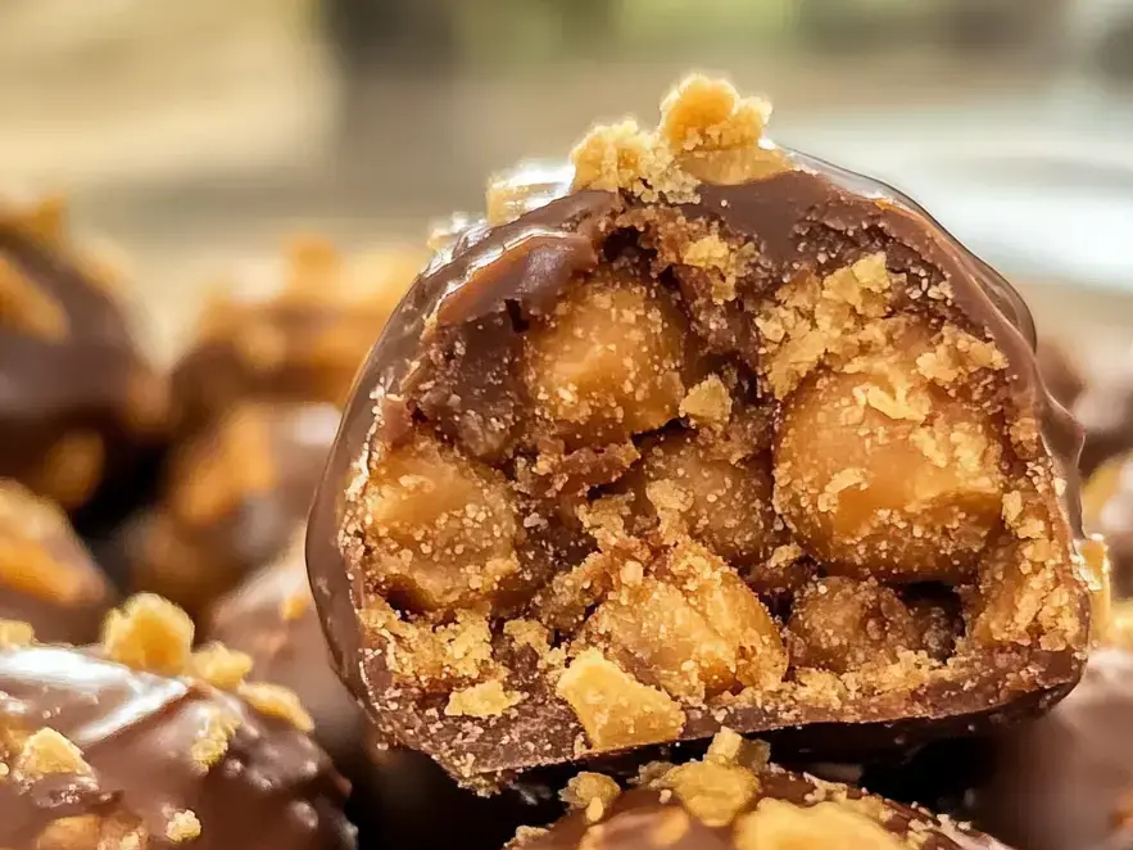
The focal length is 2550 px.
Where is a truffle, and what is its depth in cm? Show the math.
Location: (699, 468)
Edges: (316, 514), (1073, 430)
Span in the image = √((1073 − 316)² + (514 − 430)²) = 762 px
Physical span ≈ 3.7 cm
Depth = focal length × physical span ÷ span in the image = 2550 × 3.7 ÷ 762 = 12.4 cm
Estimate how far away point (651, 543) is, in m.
0.126
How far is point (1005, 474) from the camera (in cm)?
12.2
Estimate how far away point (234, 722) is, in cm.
12.9
